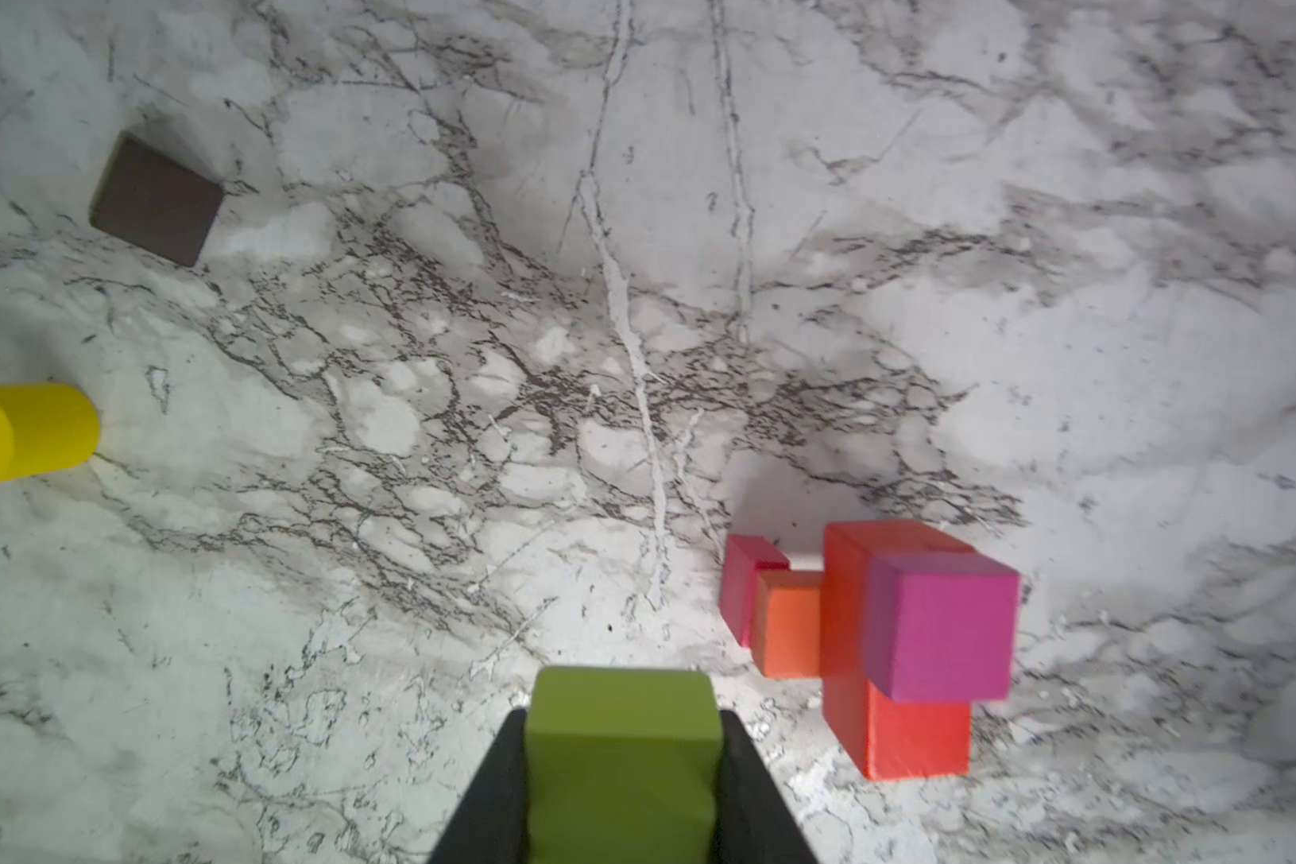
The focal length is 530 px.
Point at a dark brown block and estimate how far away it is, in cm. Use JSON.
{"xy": [157, 198], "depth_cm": 17.9}
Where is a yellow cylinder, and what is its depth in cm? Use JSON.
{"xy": [2, 434], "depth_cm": 16.8}
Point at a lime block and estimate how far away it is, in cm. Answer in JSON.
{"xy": [622, 772], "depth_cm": 8.0}
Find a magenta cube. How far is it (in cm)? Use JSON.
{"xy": [940, 629], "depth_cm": 12.3}
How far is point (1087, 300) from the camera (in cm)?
20.9
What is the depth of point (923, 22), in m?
0.195
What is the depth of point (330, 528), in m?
0.205
